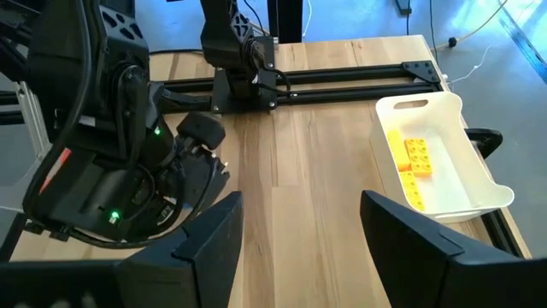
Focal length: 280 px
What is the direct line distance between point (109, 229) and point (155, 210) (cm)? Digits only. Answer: 3.7
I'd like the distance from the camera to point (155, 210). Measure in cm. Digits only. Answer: 23.5
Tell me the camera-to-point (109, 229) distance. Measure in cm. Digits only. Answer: 20.8
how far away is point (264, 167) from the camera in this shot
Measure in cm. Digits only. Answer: 48.2
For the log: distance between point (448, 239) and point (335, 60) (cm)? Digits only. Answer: 59.2
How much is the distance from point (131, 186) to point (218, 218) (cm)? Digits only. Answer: 17.3
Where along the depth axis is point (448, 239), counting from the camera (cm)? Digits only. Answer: 6.7
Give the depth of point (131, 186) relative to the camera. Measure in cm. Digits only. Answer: 22.1
